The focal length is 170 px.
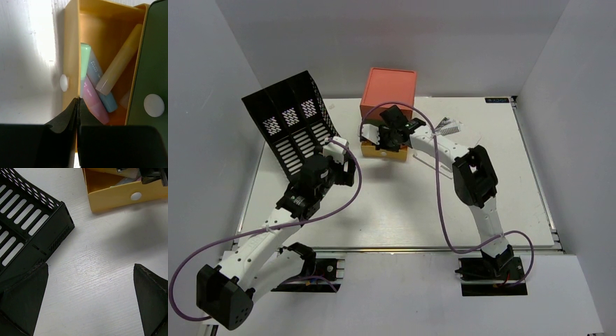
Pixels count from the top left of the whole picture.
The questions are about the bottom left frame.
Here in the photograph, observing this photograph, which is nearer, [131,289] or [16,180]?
[131,289]

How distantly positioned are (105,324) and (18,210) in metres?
0.307

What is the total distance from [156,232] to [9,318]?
0.319 m

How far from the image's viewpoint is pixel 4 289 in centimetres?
8.9

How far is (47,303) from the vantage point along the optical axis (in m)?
0.330

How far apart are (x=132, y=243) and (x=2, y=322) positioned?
0.969 ft

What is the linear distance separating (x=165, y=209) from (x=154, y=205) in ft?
0.075

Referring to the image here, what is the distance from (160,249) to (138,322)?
14.6 cm

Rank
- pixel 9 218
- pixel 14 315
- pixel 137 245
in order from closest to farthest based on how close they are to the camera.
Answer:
pixel 14 315
pixel 137 245
pixel 9 218

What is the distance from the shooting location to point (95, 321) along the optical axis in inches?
12.17

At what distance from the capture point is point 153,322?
0.095 m

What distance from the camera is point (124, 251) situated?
0.337 m

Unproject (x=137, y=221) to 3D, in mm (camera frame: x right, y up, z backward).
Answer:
(113, 63, -350)

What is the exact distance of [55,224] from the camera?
0.975 ft

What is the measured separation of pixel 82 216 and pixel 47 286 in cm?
16.4

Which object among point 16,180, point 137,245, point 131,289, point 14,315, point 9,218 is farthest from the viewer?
point 9,218

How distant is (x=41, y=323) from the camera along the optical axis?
32.2 centimetres

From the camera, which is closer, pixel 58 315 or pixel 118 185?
pixel 118 185

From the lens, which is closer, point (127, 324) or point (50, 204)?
point (127, 324)

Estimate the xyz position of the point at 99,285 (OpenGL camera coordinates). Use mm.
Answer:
(31, -65, -325)

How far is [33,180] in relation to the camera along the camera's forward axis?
418mm

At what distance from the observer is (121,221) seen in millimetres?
355

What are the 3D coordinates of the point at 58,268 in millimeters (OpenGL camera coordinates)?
(-50, -33, -347)
